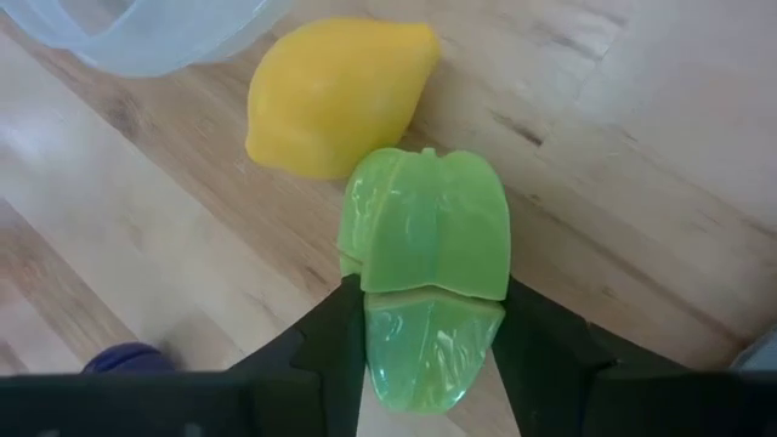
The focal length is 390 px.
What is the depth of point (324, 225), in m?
0.149
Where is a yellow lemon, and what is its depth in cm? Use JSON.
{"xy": [334, 98], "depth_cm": 10.1}
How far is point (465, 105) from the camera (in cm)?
12.3
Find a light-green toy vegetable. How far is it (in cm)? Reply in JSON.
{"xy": [424, 237], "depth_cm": 8.8}
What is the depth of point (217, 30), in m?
0.104
